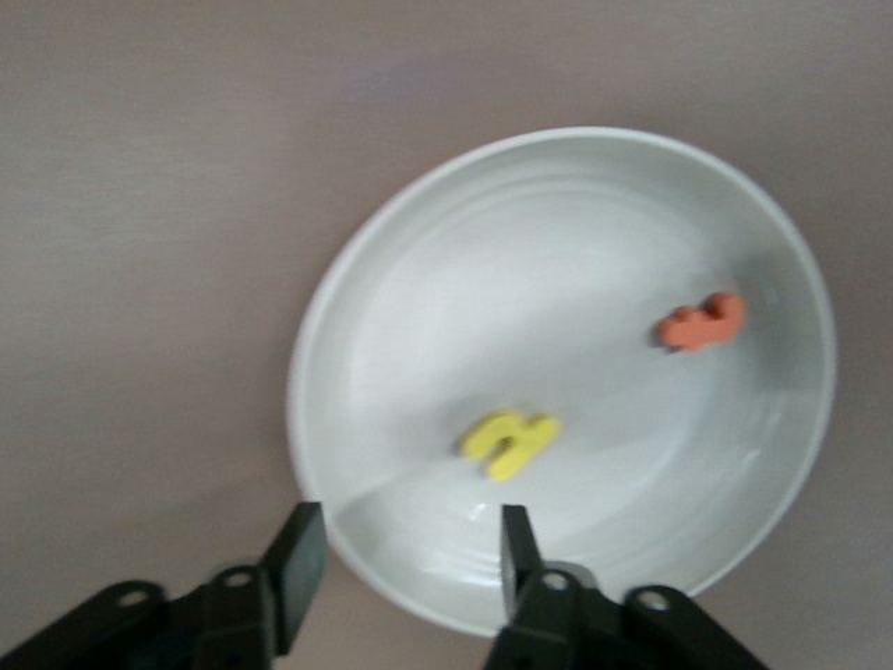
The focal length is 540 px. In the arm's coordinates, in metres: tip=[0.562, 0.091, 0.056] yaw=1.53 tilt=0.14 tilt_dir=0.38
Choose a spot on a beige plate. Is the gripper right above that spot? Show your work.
Beige plate: at (417, 278)
Going straight down, the gripper lands at: (413, 456)
Error right in the image ~ 0.004 m
Error up in the image ~ 0.070 m
Image right, in the arm's axes = (cos(yaw), sin(yaw)) = (cos(1.53), sin(1.53)) = (0.041, 0.999)
Image up, in the arm's axes = (-sin(yaw), cos(yaw)) = (-0.999, 0.041)
Move = error right * image right + error up * image up = 0.004 * (0.041, 0.999) + 0.070 * (-0.999, 0.041) = (-0.070, 0.007) m
Target = tip + move = (0.562, 0.091) + (-0.070, 0.007) = (0.492, 0.098) m
Distance to move = sqrt((-0.070)**2 + 0.007**2) = 0.070 m
Lined up (within 0.02 m)? 0.070 >= 0.02, so no
